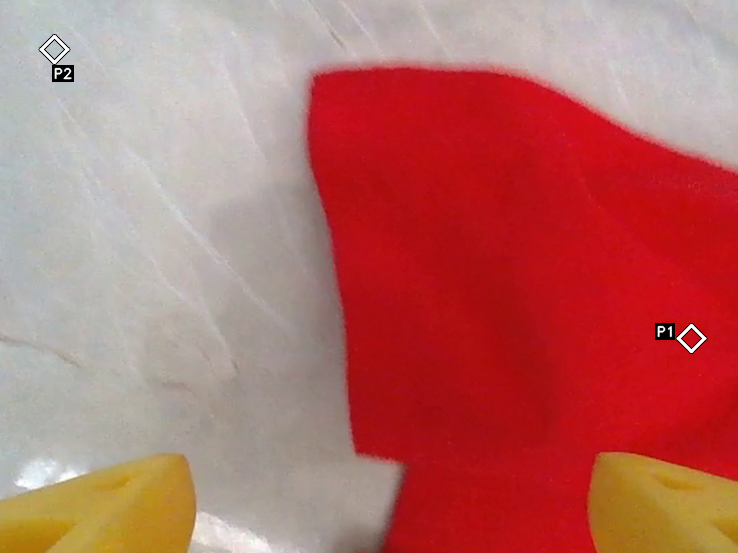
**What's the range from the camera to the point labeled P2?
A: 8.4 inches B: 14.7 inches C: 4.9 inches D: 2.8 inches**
C: 4.9 inches

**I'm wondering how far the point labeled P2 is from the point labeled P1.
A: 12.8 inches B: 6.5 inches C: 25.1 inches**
B: 6.5 inches

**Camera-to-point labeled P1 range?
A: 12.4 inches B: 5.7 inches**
B: 5.7 inches

